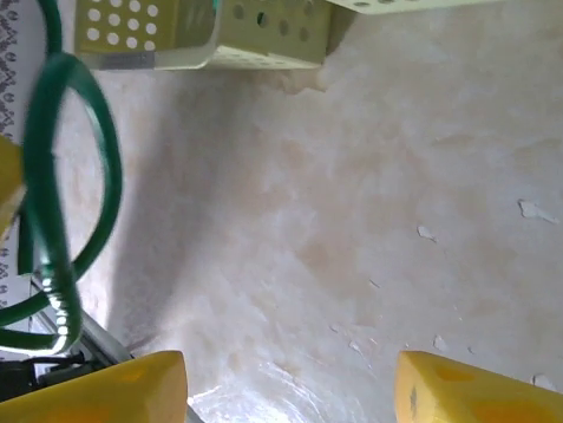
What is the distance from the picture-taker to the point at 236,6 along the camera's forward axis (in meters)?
0.213

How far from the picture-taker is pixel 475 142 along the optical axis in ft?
0.685

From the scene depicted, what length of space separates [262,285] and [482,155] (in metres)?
0.173

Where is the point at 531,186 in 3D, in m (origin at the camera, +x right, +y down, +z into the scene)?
(0.105, -0.011, 0.191)

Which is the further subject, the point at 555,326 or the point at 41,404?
the point at 555,326

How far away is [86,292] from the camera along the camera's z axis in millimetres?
570

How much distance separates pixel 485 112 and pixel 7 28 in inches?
28.03

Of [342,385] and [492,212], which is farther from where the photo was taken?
[342,385]

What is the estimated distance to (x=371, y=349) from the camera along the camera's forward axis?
0.256 metres

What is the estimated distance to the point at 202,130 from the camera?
37.6 centimetres

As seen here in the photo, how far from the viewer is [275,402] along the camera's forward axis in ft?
1.037

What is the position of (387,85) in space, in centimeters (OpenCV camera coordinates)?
(5.6, -6.7, 24.3)

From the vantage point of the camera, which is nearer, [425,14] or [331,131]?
[425,14]

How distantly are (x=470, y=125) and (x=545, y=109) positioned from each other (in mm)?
33

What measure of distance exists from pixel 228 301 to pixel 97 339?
25.6 centimetres

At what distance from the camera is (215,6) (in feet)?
0.711

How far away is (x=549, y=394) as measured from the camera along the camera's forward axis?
0.072 m
